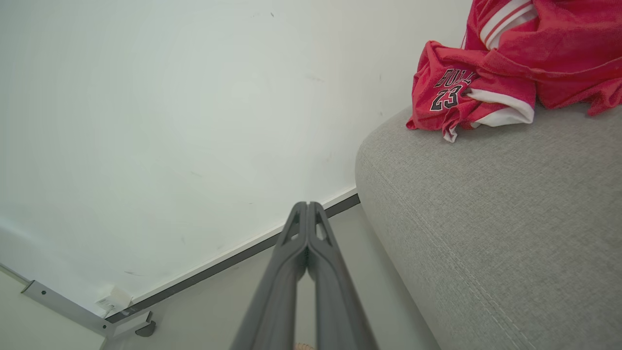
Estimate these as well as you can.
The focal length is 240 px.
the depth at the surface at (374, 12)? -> 540 mm.
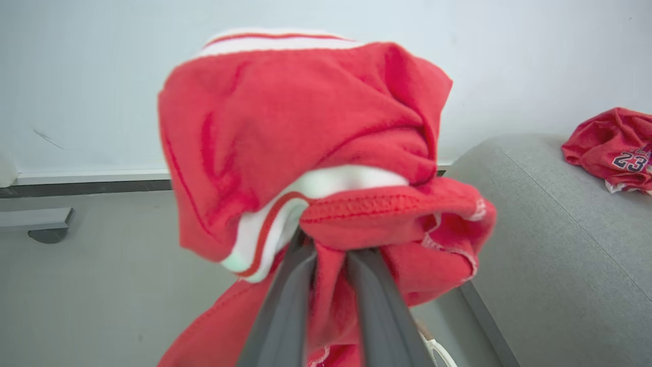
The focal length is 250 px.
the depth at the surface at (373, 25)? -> 502 mm.
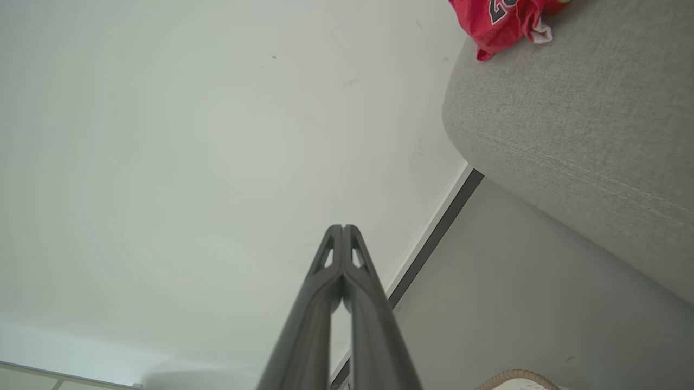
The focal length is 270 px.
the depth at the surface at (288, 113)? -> 586 mm.
